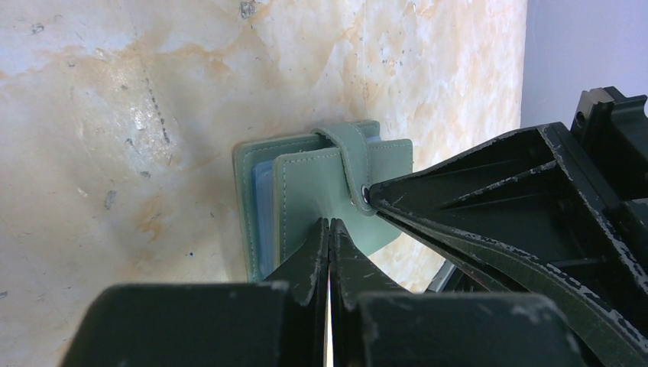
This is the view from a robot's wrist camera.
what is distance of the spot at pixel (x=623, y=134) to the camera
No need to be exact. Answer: 4 inches
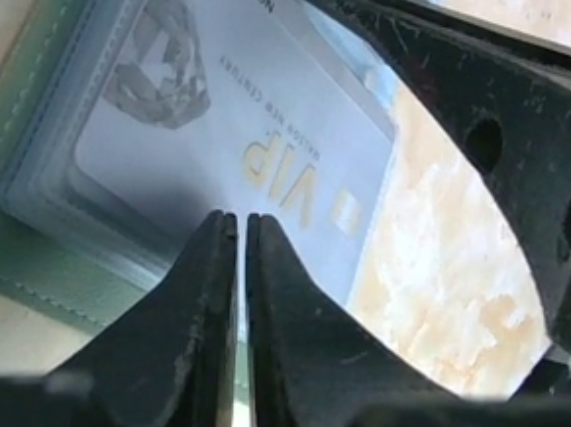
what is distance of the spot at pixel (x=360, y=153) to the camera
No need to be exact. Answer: 8 inches
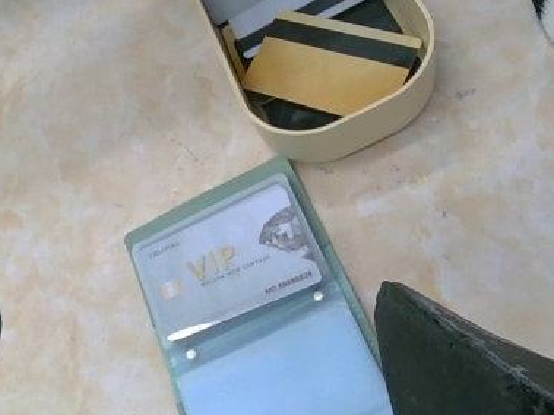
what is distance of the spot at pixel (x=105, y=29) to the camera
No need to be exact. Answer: 17 inches
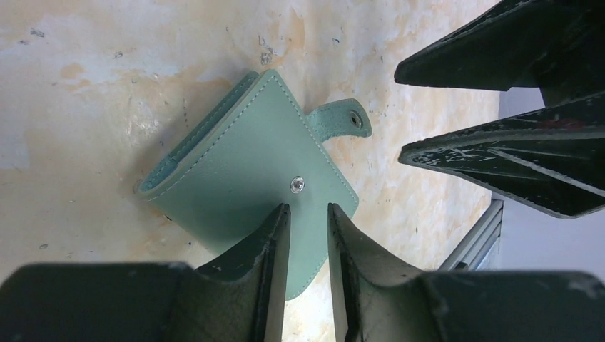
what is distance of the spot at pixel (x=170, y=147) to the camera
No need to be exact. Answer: 5 inches
